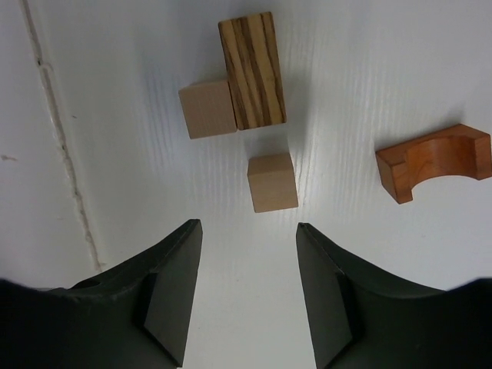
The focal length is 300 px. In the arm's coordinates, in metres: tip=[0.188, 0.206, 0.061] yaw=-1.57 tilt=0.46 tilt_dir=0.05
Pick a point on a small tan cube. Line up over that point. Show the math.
Small tan cube: pixel (272, 181)
Spot straight below the gripper: (248, 191)
Error right in the image ≈ 0.015 m
Error up in the image ≈ 0.007 m
Image right, in the arm's axes = (cos(yaw), sin(yaw)) = (cos(-1.57), sin(-1.57)) = (0.001, -1.000)
Image up, in the arm's axes = (-sin(yaw), cos(yaw)) = (1.000, 0.001)
Move = error right × image right + error up × image up = 0.015 × (0.001, -1.000) + 0.007 × (1.000, 0.001) = (0.007, -0.015) m
New position = tip + move = (0.188, 0.206) + (0.007, -0.015) = (0.195, 0.191) m
Distance to move = √(0.007² + (-0.015)²) = 0.017 m
Lined up before moving (within 0.02 m)? 0.017 < 0.02, so yes
